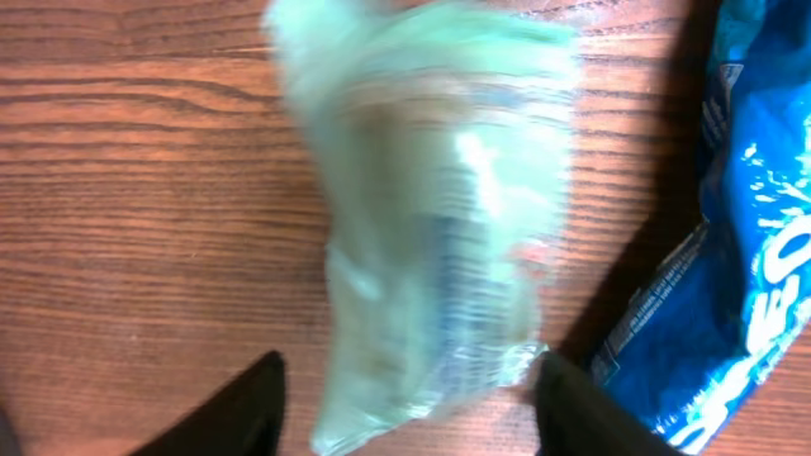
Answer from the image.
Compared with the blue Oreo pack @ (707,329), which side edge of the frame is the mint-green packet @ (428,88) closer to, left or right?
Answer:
left
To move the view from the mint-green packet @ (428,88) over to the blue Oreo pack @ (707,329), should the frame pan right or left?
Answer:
right
